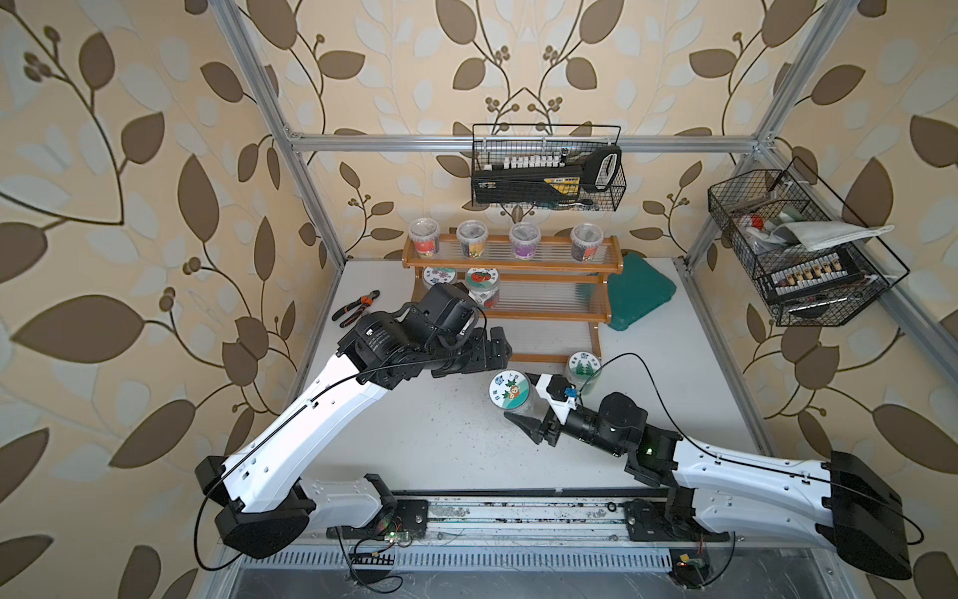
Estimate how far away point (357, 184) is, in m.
1.05
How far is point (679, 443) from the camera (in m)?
0.57
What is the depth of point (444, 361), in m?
0.51
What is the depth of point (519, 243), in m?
0.79
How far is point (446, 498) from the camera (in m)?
0.78
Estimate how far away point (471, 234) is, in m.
0.80
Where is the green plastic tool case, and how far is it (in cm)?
(635, 290), 76.4 cm
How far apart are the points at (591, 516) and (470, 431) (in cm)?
31.3
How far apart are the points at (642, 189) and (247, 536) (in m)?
1.10
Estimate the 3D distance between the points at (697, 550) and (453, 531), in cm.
48.2
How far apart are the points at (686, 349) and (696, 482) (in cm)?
54.3
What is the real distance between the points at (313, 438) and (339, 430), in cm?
3.0
